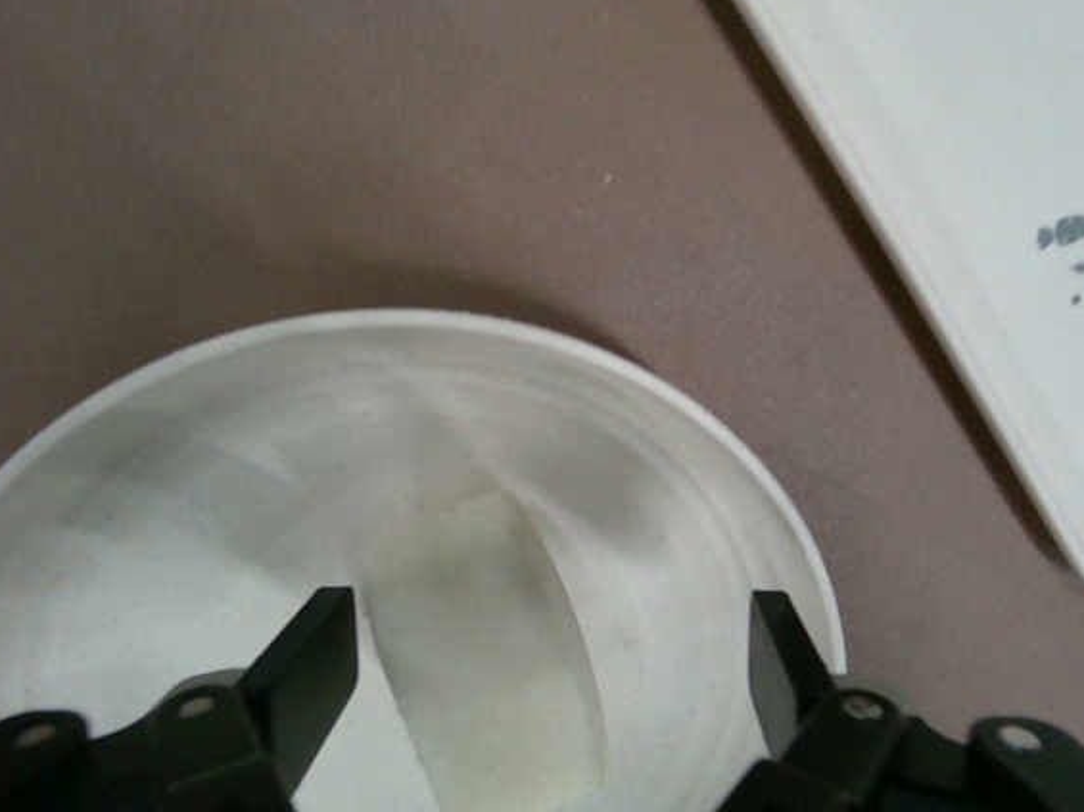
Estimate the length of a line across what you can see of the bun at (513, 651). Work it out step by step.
Actual size ≈ 4.3 cm
Endpoints: (396, 697), (578, 627)
Apparent size = √((578 - 396)² + (697 - 627)²) = 195 px
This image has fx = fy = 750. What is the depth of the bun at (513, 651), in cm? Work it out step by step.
Depth = focal length × actual size / apparent size = 750 × 4.3 / 195 = 16.5 cm
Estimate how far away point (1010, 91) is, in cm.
16.4
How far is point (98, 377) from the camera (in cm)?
15.4
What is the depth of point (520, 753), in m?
0.161
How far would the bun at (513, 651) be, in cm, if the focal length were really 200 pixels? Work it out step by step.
Depth = focal length × actual size / apparent size = 200 × 4.3 / 195 = 4.4 cm
